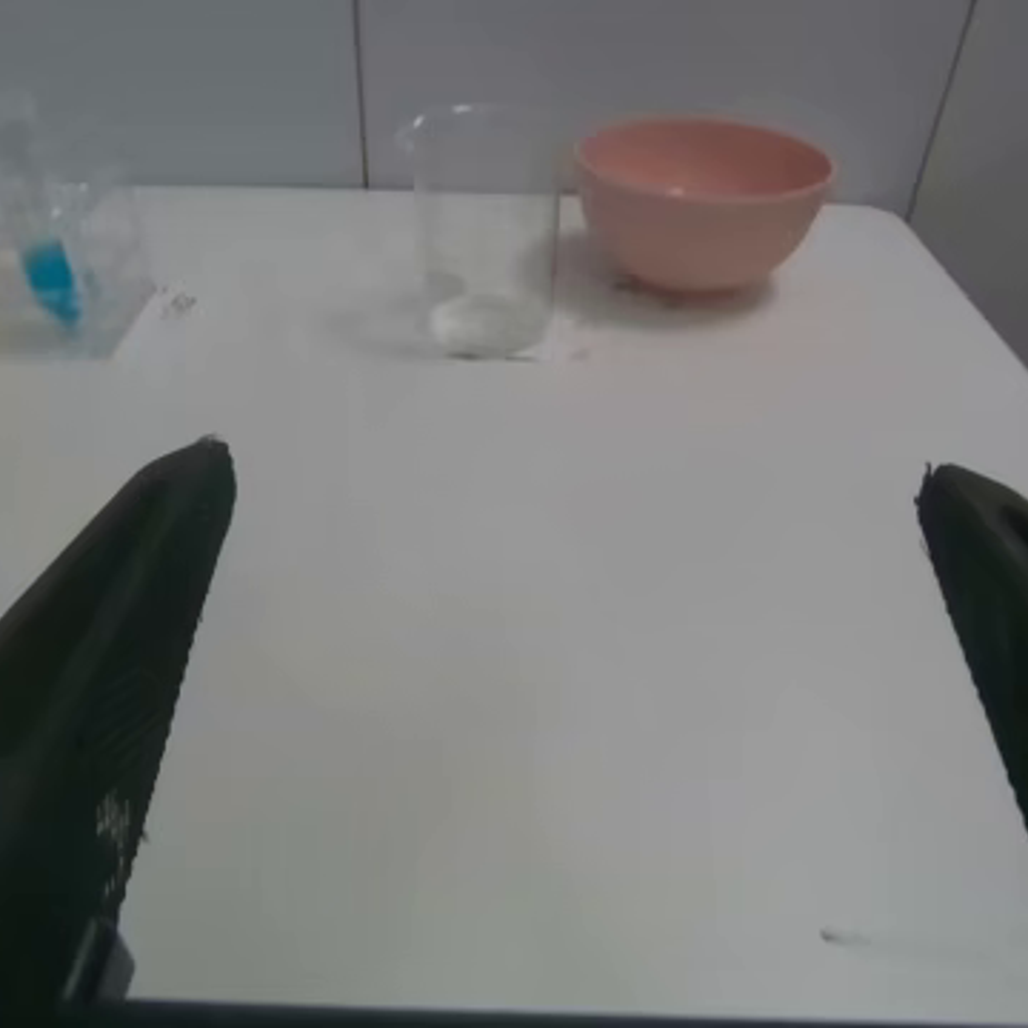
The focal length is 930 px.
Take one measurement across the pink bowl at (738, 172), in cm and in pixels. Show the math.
Real span ≈ 12.6 cm
Edge pixels: (583, 204), (820, 204)
Span in pixels = 820 - 583 = 237 px
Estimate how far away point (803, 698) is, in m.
0.311
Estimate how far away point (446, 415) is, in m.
0.443
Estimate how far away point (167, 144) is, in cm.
66.4
